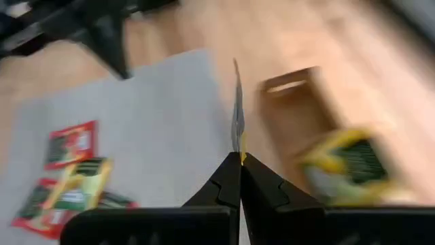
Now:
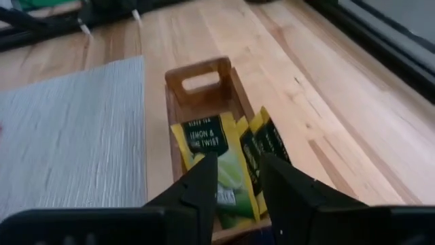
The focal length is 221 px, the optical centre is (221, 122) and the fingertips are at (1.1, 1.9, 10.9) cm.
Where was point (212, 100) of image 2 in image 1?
[291, 99]
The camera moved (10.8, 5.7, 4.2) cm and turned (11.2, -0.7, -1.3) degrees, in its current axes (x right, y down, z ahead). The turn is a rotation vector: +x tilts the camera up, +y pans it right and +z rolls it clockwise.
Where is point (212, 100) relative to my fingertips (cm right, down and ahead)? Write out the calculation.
Same point in image 1: (291, 99)
Lens distortion: small
With the camera's turn undone = (291, 99) rotated by (-11.2, 0.7, 1.3) degrees = (294, 144)
Parallax in x = 294 - 212 = 82 px
Pixels from centre = 294 - 221 = 73 px
Depth = (focal length × move right - pixels from centre × move ahead) / parallax = (221 × 10.8 - 73 × 4.2) / 82 = (2386.8 - 306.6) / 82 = 2080.2 / 82 = 25.4 cm
Right of the camera = (x - centre x) × depth / focal length = (212 - 221) × 25.4 / 221 = -1.0 cm
Down from the camera = (y - centre y) × depth / focal length = (100 - 122) × 25.4 / 221 = -2.5 cm
From the fingertips = (right, down, depth) - fingertips = (-1.0, -2.5, 25.4) - (1.1, 1.9, 10.9) = (-2.1, -4.4, 14.5) cm
Between the fingers? no
